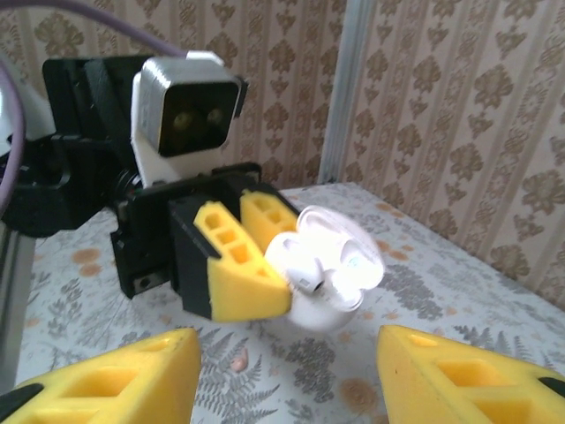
**Question:** In this picture, how far from the camera is the case at (340, 275)?
**Answer:** 15.2 cm

**Question:** What's the spatial distance between the case at (340, 275) and the tiny pale pinkish bud at (240, 361)?
**Answer:** 28.2 cm

**Question:** The tiny pale pinkish bud at (240, 361) closer than 50 cm to the lens? (Y/N)
**Answer:** Y

**Question:** Would you say the point at (17, 374) sits under 20 cm away from the camera? (Y/N)
**Answer:** N

**Question:** Give me the depth of the point at (376, 319).
**Answer:** 47.1 cm

**Question:** I want to know how far the point at (163, 263) is from the camera.
**Answer:** 19.9 cm

